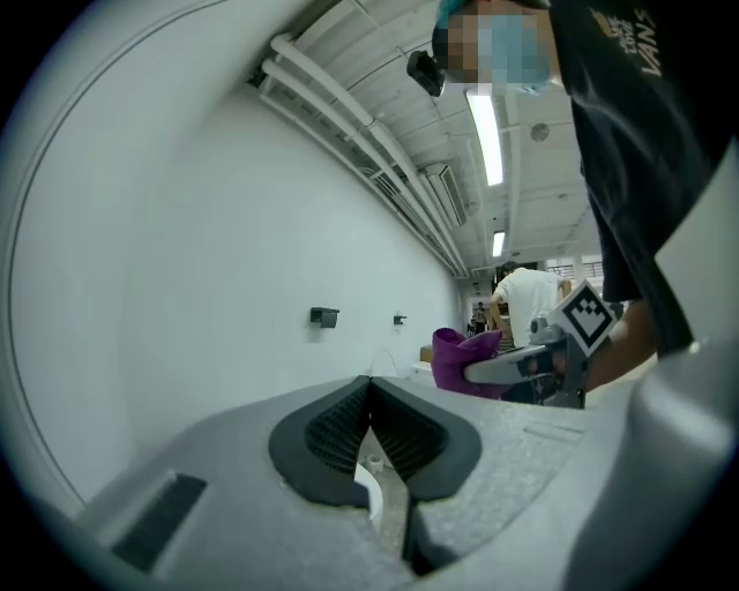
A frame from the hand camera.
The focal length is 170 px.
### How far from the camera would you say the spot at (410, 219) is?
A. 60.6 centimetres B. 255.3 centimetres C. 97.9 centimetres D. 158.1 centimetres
B. 255.3 centimetres

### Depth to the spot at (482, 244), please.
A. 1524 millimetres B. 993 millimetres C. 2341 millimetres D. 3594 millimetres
D. 3594 millimetres

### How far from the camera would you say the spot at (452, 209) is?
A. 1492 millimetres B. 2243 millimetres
B. 2243 millimetres

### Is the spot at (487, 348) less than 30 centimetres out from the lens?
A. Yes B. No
A. Yes

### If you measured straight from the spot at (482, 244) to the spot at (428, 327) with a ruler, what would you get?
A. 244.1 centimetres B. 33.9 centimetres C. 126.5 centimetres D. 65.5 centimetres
A. 244.1 centimetres

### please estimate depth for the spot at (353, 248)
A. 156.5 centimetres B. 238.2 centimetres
A. 156.5 centimetres

